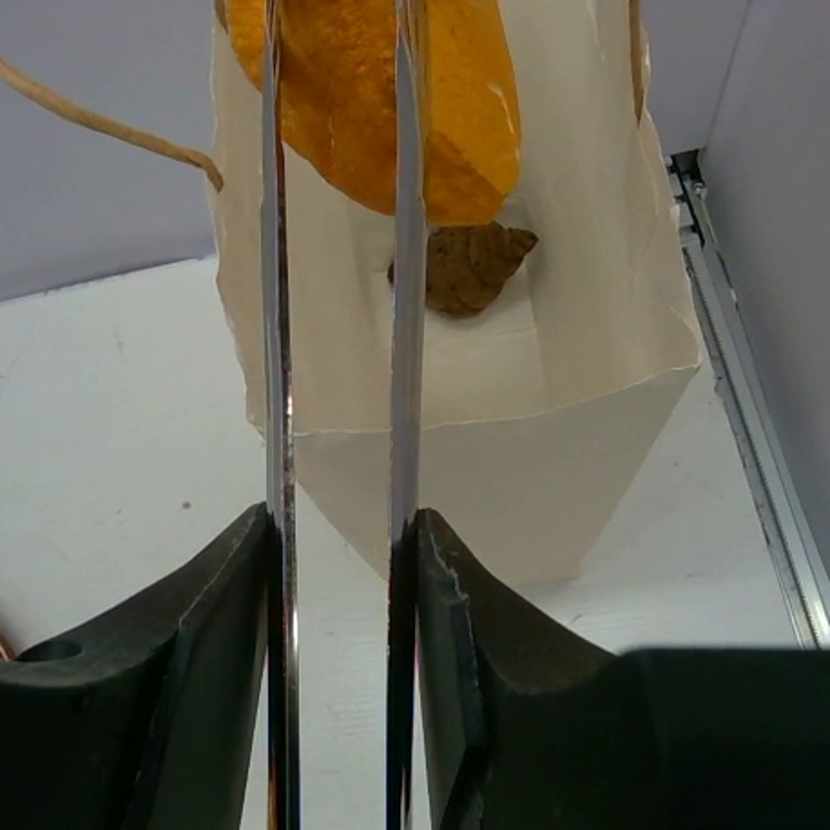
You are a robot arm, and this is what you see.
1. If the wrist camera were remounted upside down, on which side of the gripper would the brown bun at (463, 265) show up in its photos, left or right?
left
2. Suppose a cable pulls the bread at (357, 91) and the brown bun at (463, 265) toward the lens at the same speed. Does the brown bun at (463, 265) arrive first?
no
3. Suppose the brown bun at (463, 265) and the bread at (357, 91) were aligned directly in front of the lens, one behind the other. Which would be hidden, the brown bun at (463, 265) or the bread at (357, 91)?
the brown bun
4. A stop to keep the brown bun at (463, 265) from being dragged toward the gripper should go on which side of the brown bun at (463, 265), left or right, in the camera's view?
left
